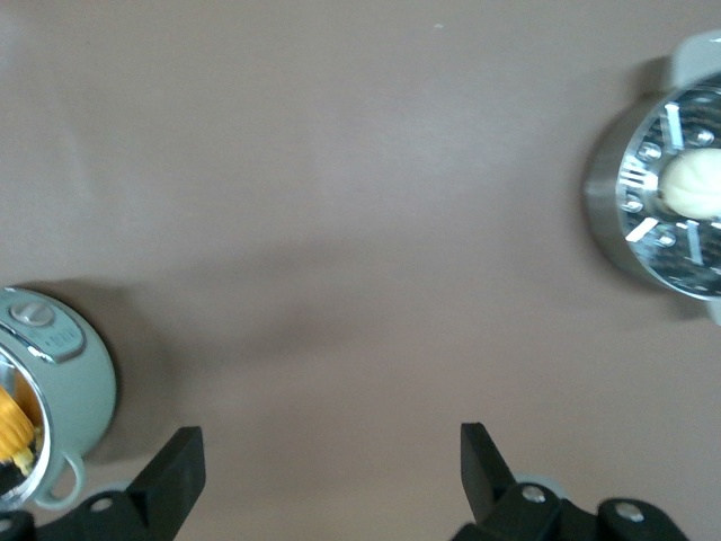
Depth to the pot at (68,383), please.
The pot at (68,383) sits about 469 mm away.
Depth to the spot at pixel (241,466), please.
The spot at pixel (241,466) sits about 594 mm away.
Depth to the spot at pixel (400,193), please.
The spot at pixel (400,193) sits about 523 mm away.
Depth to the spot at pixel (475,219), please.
The spot at pixel (475,219) sits about 526 mm away.
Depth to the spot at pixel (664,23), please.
The spot at pixel (664,23) sits about 481 mm away.
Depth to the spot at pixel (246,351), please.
The spot at pixel (246,351) sits about 564 mm away.
